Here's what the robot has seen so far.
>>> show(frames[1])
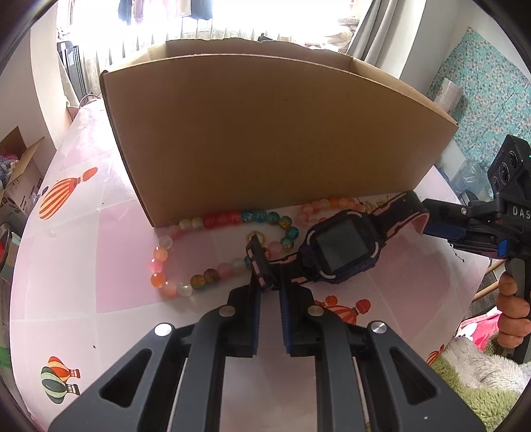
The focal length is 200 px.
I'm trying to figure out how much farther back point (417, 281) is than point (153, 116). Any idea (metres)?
About 0.069 m.
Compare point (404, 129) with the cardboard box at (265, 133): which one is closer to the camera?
The closer one is the cardboard box at (265, 133).
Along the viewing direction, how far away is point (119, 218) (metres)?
Roughly 0.138 m.
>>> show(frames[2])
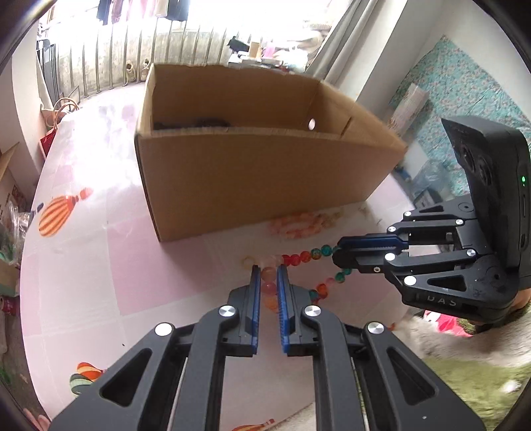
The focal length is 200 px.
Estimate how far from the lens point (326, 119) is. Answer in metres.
I'd say 0.338 m.
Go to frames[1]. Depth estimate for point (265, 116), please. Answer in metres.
The camera is 0.092 m from point (265, 116).
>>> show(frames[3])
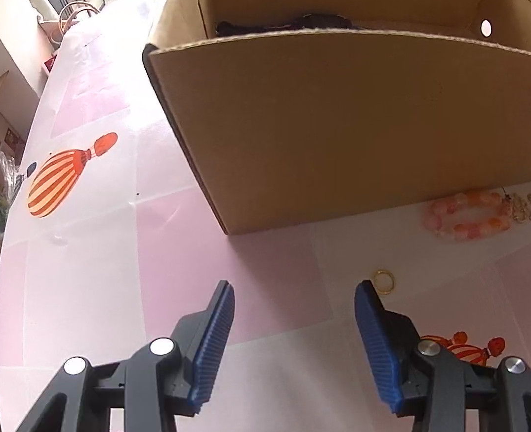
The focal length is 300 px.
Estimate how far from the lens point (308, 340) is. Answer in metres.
Depth: 0.136 m.
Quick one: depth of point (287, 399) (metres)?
0.124 m or so.
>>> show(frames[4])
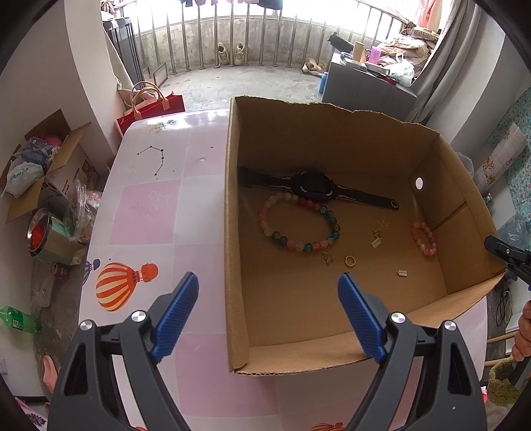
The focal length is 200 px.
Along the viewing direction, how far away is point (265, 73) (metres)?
The depth is 1.458 m.
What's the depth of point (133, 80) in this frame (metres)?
It's 0.840 m away.
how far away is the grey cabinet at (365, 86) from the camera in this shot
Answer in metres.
0.846 m from the camera.
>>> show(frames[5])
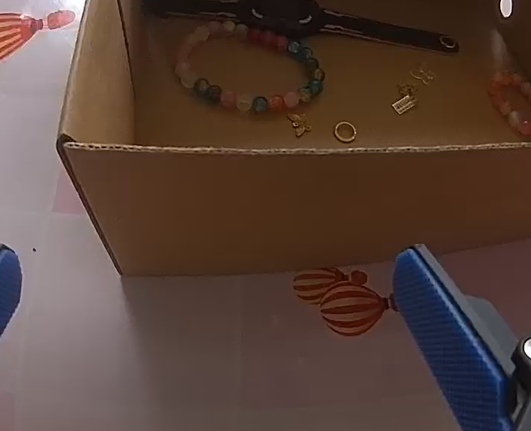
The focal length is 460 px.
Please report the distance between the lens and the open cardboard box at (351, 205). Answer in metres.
Approximately 0.162 m.
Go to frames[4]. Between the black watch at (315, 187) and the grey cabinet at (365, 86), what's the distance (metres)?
About 1.071 m apart.
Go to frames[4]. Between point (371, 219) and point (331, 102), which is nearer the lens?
Point (371, 219) is nearer the lens.
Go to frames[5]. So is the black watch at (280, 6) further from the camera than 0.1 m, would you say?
Yes.
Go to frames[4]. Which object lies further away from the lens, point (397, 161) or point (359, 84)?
Point (359, 84), it's more distant.
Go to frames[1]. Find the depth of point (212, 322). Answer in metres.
Roughly 0.072 m from the viewpoint.
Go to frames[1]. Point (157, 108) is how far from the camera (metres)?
Looks like 0.070 m.
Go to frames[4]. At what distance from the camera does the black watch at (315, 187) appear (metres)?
Depth: 0.230 m.
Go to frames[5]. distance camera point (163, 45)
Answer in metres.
The camera is 0.282 m from point (163, 45).
